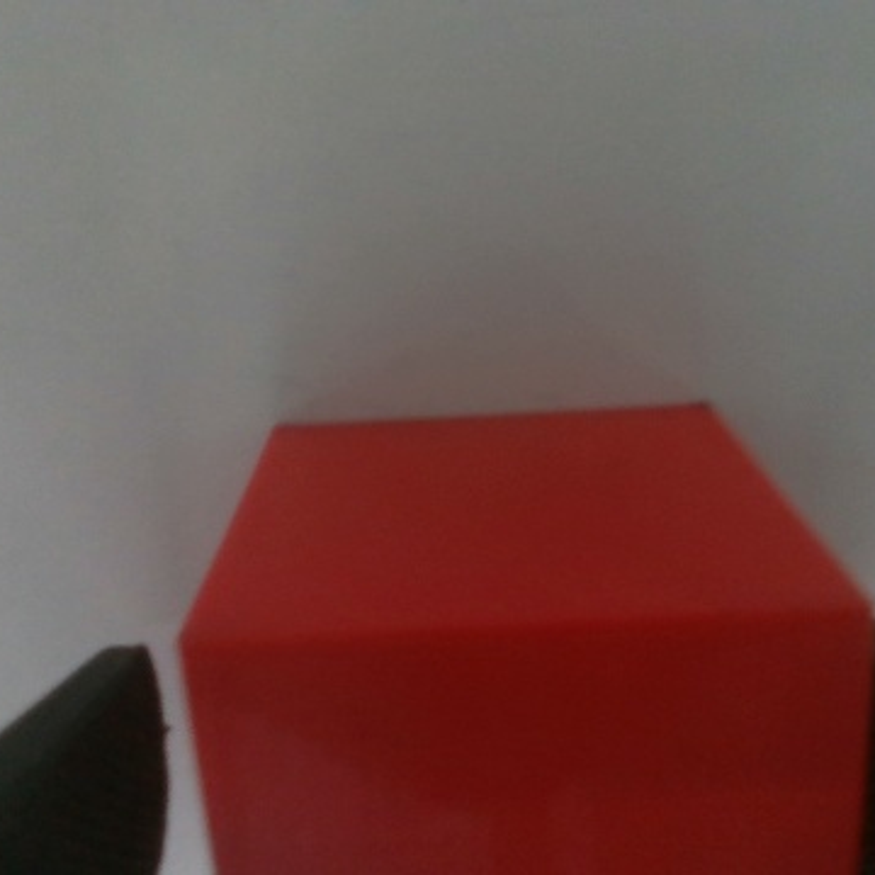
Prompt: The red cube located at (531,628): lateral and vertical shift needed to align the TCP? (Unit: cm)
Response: 0.1 to the right; 2.3 up

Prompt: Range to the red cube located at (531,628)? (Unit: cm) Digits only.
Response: 9.4

